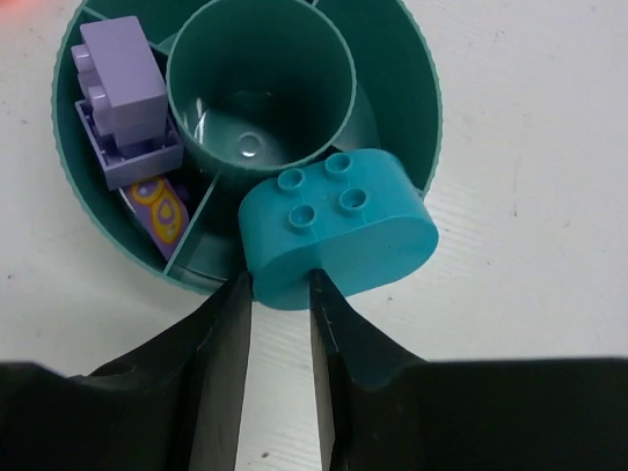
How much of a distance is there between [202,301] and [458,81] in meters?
0.21

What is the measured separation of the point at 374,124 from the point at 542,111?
0.489 ft

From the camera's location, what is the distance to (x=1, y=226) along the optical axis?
237 millimetres

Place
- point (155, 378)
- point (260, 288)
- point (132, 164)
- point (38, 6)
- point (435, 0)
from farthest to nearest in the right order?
point (435, 0)
point (38, 6)
point (132, 164)
point (260, 288)
point (155, 378)

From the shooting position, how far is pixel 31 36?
245 mm

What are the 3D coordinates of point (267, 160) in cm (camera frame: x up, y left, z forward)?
(3.4, 2.1, 20.7)

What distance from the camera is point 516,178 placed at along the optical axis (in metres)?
0.30

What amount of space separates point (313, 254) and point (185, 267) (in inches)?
2.74

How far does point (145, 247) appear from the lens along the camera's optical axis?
0.616ft

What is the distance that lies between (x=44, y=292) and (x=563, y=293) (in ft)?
1.02

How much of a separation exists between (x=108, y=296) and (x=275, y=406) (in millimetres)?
111

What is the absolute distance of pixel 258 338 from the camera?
260 mm

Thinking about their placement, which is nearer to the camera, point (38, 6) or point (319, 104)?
point (319, 104)

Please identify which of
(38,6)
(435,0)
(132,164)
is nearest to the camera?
(132,164)

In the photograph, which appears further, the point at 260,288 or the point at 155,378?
the point at 260,288

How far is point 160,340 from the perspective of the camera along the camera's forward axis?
9.0cm

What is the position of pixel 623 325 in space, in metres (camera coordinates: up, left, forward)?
(-0.059, -0.202, 0.305)

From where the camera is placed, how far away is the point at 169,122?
0.17 metres

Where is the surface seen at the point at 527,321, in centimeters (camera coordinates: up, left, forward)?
(-5.4, -13.4, 29.2)

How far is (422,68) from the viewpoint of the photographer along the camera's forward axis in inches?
7.45

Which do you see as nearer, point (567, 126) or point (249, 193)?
point (249, 193)

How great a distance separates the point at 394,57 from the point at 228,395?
15.8 centimetres

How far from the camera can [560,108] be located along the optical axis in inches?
12.04
